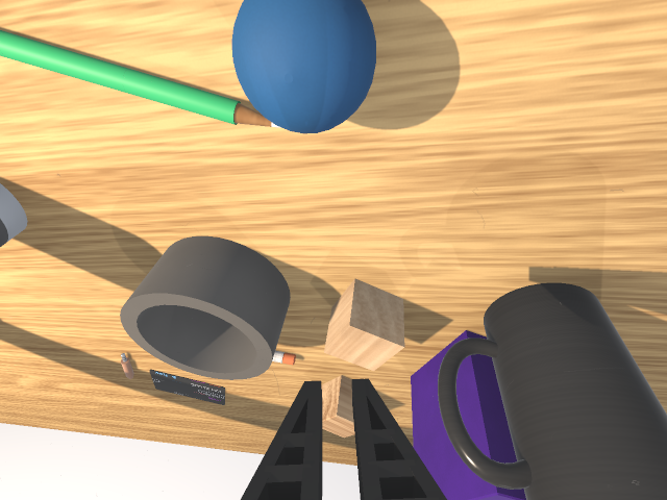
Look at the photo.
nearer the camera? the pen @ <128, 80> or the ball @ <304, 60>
It looks like the ball is nearer.
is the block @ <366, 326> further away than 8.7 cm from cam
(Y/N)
Y
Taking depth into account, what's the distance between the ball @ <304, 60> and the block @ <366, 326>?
About 14.4 cm.
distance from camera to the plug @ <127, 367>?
It's roughly 34.6 cm from the lens.
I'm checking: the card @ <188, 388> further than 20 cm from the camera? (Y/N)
Y
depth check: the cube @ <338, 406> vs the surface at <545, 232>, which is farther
The cube @ <338, 406> is the farther one.
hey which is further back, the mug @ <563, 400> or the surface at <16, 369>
That would be the surface at <16, 369>.
